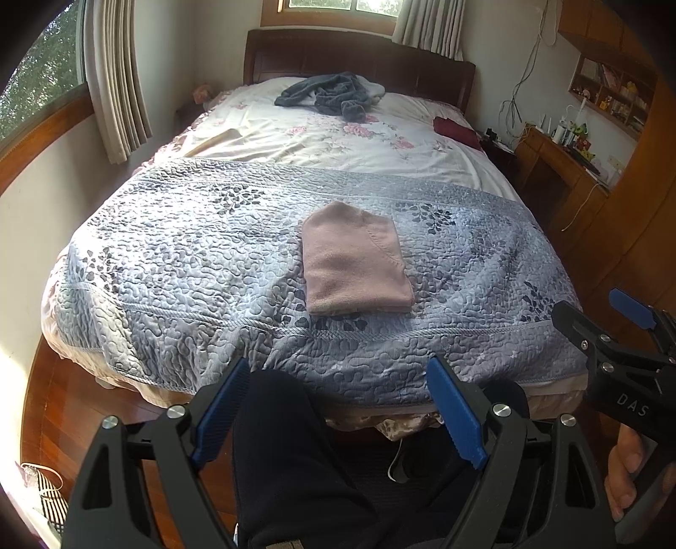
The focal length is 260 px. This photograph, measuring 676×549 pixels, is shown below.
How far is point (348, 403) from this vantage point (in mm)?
466

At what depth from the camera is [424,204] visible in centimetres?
79.9

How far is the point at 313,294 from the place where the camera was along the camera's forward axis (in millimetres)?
499

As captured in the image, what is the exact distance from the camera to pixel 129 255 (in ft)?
1.61

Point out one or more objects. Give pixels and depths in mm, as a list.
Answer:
- grey quilted bedspread (178, 270): 501 mm
- floral sheet (338, 144): 1019 mm

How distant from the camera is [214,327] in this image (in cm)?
46.3

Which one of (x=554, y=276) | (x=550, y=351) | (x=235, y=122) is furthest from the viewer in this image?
(x=235, y=122)

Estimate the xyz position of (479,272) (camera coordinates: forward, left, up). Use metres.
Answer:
(0.621, -0.377, 0.040)

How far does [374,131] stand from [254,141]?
1.939ft

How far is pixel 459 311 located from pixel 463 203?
0.50 metres

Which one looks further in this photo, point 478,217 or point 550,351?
point 478,217

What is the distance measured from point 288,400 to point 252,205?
54.3 cm

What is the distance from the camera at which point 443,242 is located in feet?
2.24

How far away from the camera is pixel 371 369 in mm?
464

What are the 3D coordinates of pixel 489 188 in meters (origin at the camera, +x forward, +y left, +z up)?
(0.957, -0.672, 0.439)

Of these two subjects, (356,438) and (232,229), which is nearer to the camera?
(232,229)

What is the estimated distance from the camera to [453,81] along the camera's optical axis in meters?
1.40

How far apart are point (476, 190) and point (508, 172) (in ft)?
5.28
